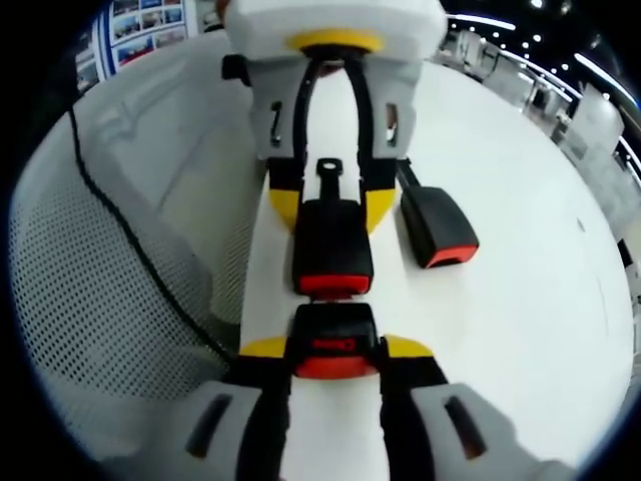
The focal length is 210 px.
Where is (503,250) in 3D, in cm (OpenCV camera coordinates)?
(18.7, 0.4, 16.9)

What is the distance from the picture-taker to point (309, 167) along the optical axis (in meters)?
0.221

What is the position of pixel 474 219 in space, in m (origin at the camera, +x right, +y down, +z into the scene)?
(0.157, -0.029, 0.187)

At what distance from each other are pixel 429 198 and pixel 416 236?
1.45 inches

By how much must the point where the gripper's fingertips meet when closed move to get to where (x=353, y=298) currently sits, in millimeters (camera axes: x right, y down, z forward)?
(15, -25, 23)

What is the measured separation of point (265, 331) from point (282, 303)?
0.079 feet

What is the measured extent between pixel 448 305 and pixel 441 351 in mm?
37

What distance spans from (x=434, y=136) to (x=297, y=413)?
0.376m

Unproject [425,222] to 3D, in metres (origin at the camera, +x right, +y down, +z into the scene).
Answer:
(0.073, -0.018, 0.146)

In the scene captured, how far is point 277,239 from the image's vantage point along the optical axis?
0.572 ft

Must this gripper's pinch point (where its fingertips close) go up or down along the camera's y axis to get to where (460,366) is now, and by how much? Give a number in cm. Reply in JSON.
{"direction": "down", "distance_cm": 2.8}

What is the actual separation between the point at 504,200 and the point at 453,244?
175 millimetres

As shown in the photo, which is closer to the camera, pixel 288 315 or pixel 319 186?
pixel 288 315

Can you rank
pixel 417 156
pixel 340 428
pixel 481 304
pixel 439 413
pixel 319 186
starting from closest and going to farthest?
pixel 439 413, pixel 340 428, pixel 481 304, pixel 319 186, pixel 417 156

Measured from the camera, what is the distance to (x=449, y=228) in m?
0.140

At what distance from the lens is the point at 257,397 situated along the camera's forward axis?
0.178ft

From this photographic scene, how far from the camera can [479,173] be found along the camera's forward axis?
0.230 metres

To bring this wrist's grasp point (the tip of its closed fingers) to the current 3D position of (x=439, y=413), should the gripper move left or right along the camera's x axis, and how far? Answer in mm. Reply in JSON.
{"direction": "right", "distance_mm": 30}

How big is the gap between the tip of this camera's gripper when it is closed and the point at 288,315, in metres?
0.038

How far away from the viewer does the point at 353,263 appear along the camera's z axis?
12.8 centimetres

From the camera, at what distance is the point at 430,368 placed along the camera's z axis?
0.069m

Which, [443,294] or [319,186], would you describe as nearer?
[443,294]

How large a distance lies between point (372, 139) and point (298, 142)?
0.043 metres

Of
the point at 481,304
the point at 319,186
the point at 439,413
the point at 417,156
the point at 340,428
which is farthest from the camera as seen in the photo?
the point at 417,156

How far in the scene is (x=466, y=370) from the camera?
11.6 cm

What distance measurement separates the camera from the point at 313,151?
0.778ft
